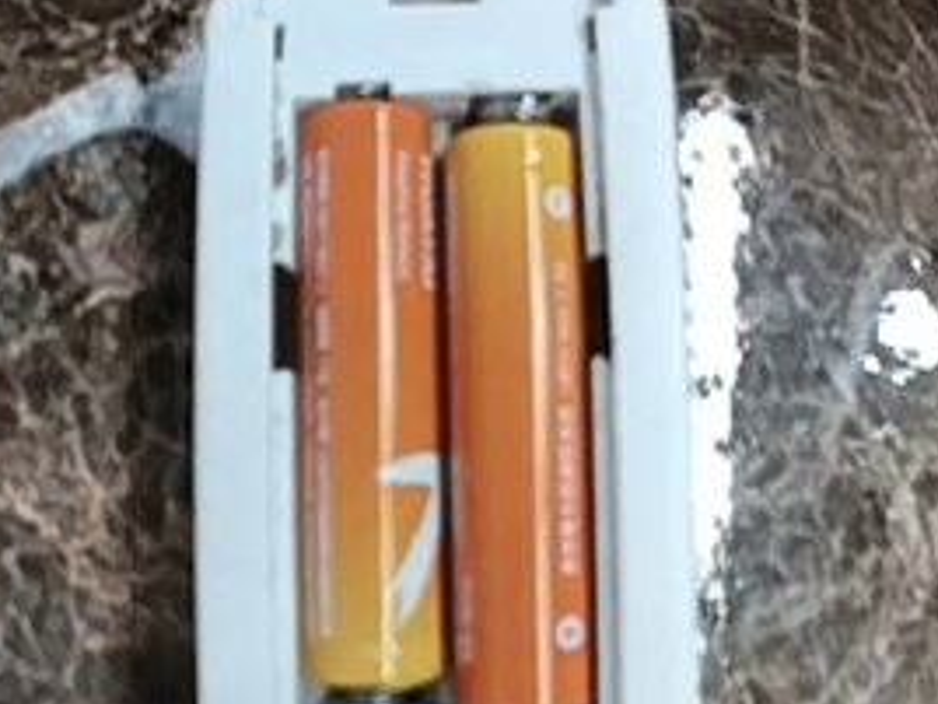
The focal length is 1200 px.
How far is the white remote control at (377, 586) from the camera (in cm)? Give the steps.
Real size ≈ 3.6 cm
Endpoints: (194, 586), (698, 586)
Size in the image = 698 − 194 = 504 px
Depth = focal length × real size / size in the image = 1200 × 3.6 / 504 = 8.6 cm
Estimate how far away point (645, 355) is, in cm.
8.6
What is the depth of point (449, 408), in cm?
8.7
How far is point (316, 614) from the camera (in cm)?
8.3
